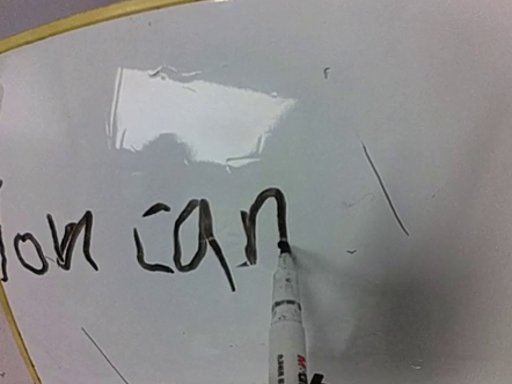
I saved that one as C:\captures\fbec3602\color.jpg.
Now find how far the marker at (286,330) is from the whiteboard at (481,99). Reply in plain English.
Between the whiteboard at (481,99) and the marker at (286,330), the distance is 88 mm.
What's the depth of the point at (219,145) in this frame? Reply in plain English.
Looking through the camera, the point at (219,145) is about 122 mm away.
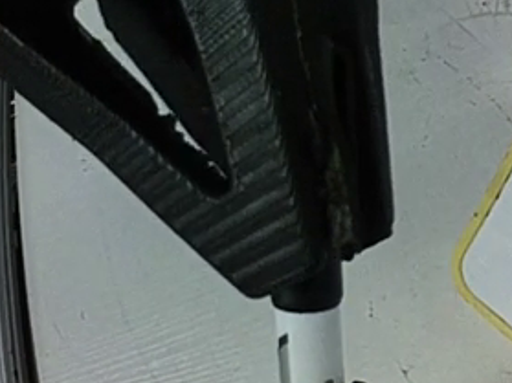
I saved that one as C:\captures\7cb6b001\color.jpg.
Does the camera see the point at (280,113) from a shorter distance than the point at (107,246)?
yep
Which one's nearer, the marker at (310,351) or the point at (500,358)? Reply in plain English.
Looking at the marker at (310,351) and the point at (500,358), what sits nearer the lens is the marker at (310,351).
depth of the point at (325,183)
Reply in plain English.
The camera sees the point at (325,183) at a depth of 83 mm.
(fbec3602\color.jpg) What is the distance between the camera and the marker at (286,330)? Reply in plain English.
The distance from the camera to the marker at (286,330) comes out to 104 mm.
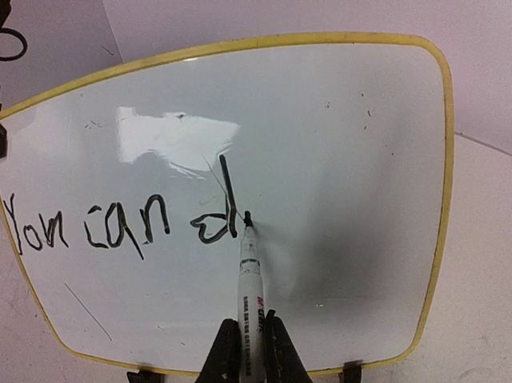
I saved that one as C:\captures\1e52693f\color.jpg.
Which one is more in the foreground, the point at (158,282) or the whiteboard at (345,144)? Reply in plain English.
Comparing how far the point at (158,282) and the whiteboard at (345,144) are from the camera, the nearer is the whiteboard at (345,144).
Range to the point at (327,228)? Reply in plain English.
The distance from the camera to the point at (327,228) comes out to 128 mm.
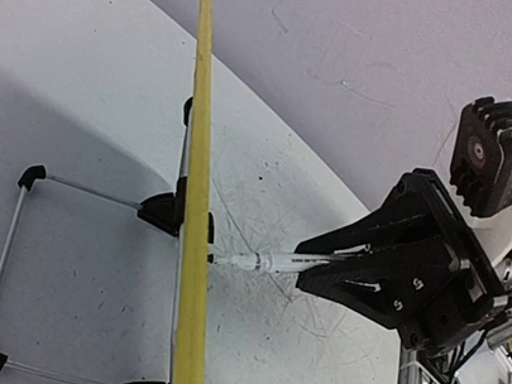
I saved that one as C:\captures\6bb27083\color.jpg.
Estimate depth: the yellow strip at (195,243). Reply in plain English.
From where the picture was taken, the yellow strip at (195,243) is about 99 mm away.
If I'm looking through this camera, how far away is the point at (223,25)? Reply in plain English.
The camera is separated from the point at (223,25) by 687 mm.
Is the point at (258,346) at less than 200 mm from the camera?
nope
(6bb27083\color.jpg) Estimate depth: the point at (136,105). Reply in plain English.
The point at (136,105) is at a depth of 455 mm.
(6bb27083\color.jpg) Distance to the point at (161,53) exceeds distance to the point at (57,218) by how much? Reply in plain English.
The extra depth of the point at (161,53) over the point at (57,218) is 268 mm.
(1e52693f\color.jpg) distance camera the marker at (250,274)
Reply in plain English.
The camera sees the marker at (250,274) at a depth of 105 mm.
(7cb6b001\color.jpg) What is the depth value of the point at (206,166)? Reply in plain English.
From the lens, the point at (206,166) is about 91 mm away.
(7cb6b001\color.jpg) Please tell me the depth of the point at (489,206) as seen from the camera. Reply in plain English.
Along the camera's viewing axis, the point at (489,206) is 258 mm out.
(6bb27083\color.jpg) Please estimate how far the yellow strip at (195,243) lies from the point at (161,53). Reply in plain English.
The segment joining the yellow strip at (195,243) and the point at (161,53) has a length of 525 mm.
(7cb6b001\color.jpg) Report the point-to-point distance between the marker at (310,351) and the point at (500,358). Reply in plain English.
Taking depth into account, the marker at (310,351) and the point at (500,358) are 230 mm apart.
